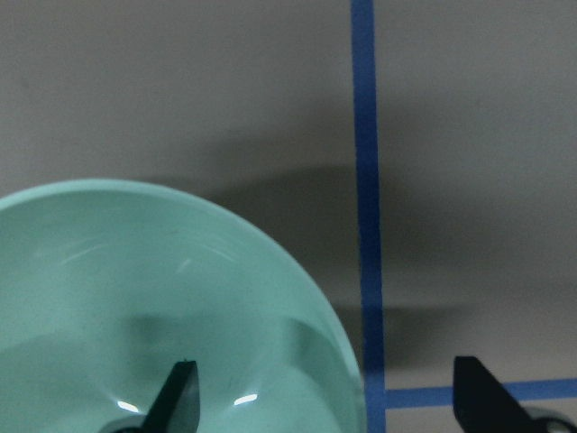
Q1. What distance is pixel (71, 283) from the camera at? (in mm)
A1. 170

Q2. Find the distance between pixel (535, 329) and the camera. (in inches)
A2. 7.6

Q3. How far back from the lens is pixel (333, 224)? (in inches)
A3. 7.3

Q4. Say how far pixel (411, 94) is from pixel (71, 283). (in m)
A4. 0.162

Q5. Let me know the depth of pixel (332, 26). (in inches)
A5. 6.9

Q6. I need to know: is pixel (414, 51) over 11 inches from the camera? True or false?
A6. False

